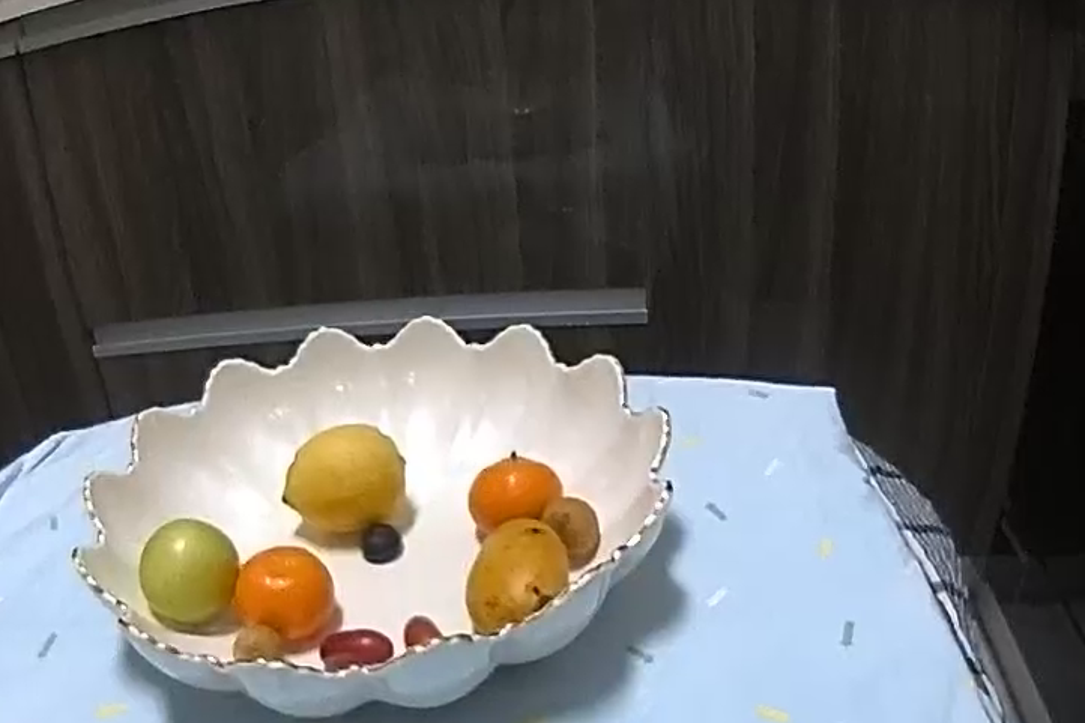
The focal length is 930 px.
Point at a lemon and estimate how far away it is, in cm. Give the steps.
Position in the image: (347, 472)
Opposite edges: (286, 479), (404, 479)
Apparent span = 404 - 286 = 118 px
Actual span ~ 6.0 cm
Depth = focal length * actual span / apparent span = 930 * 6.0 / 118 = 47.3 cm
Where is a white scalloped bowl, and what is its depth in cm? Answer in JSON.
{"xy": [457, 405], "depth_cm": 53.0}
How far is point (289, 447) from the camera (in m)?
0.523
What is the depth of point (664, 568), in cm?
44.3
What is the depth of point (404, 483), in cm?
46.8
